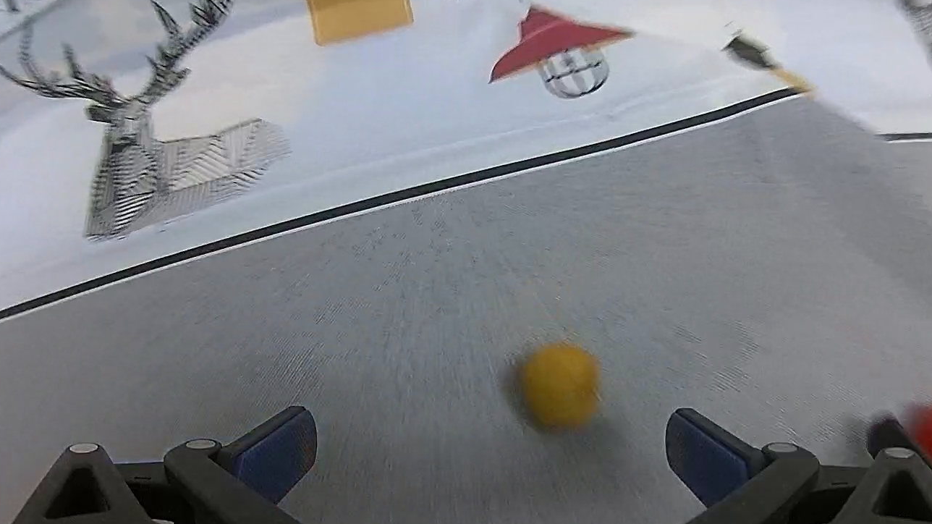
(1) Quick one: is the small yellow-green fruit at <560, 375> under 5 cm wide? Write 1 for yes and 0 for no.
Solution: 1
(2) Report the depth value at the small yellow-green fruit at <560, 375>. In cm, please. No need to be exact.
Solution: 17
